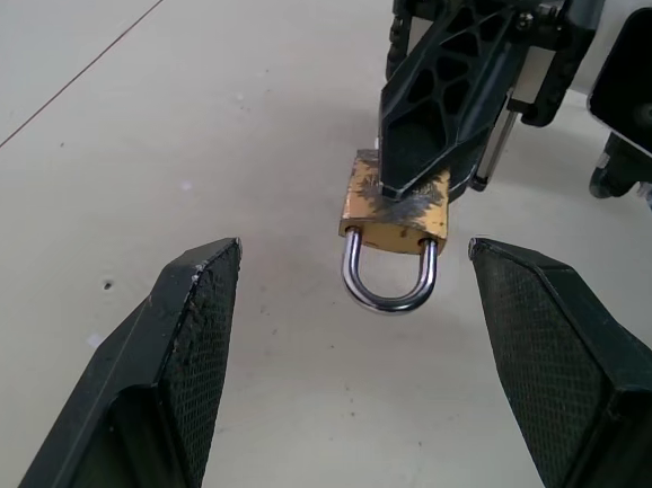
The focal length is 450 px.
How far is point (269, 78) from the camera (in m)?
0.31
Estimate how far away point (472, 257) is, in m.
0.11
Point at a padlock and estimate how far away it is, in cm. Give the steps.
Position in the image: (408, 225)
Endpoints: (340, 223), (443, 246)
Apparent size = sqrt((443 - 340)^2 + (246 - 223)^2) = 106 px
Actual size: about 2.5 cm
Depth = focal length * actual size / apparent size = 450 * 2.5 / 106 = 10.6 cm
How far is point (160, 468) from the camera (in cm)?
6.2
